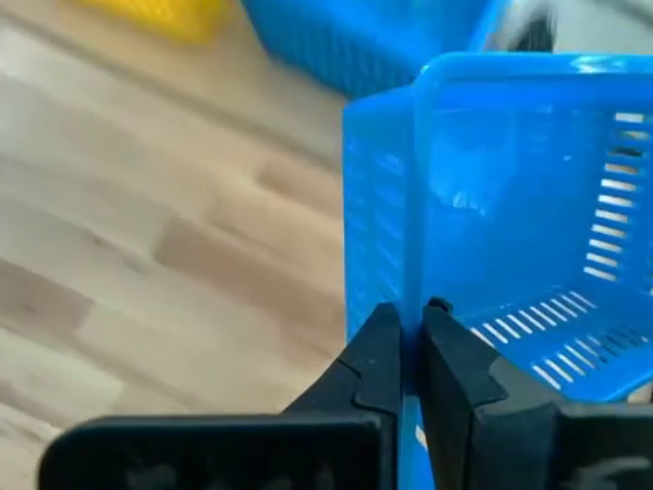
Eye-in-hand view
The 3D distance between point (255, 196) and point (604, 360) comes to 0.281m.
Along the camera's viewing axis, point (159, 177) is 0.373m out.
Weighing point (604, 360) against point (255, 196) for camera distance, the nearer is point (604, 360).
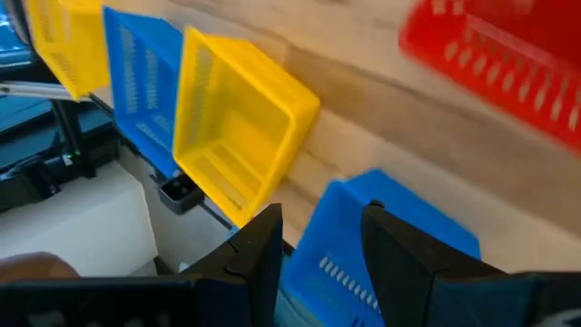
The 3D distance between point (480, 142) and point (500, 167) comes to 0.020m.
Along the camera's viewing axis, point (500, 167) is 0.181m out.
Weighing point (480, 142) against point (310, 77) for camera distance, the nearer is point (480, 142).
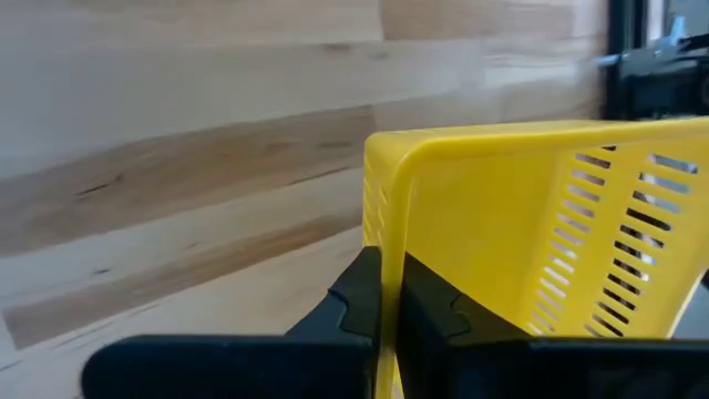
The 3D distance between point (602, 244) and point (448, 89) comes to 0.195m.
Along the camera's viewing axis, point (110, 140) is 0.181m out.
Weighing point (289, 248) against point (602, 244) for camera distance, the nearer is point (602, 244).
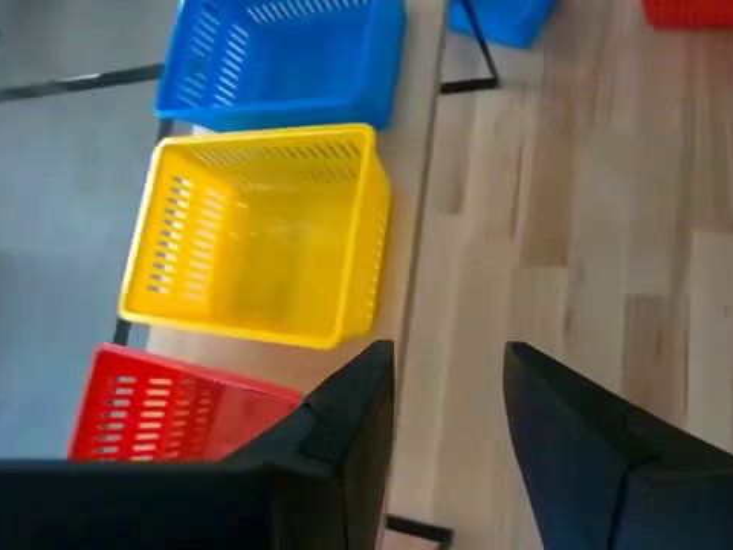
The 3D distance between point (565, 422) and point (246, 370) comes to 0.278m.
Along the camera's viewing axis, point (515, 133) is 0.432m out.
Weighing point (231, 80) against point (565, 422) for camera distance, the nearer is point (565, 422).
